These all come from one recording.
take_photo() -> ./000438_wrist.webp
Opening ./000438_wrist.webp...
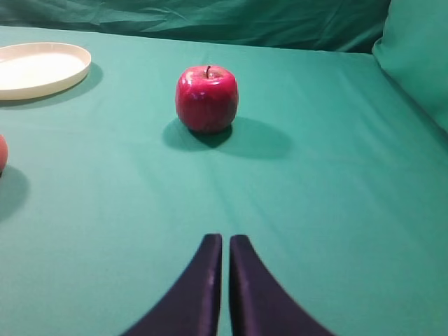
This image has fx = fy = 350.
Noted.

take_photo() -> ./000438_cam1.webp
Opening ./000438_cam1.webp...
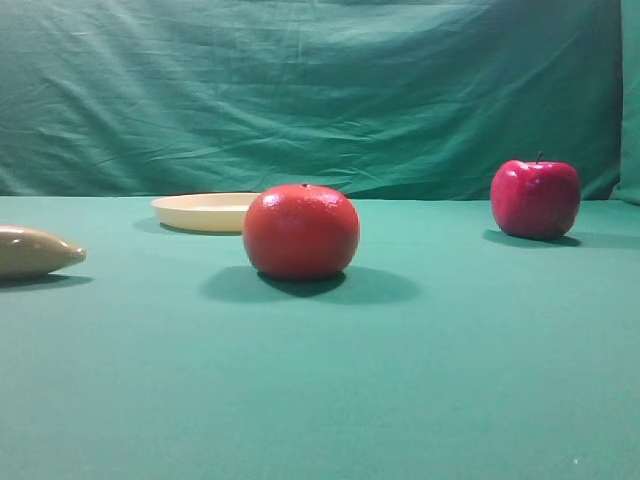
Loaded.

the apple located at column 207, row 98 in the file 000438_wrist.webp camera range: 37.6 cm
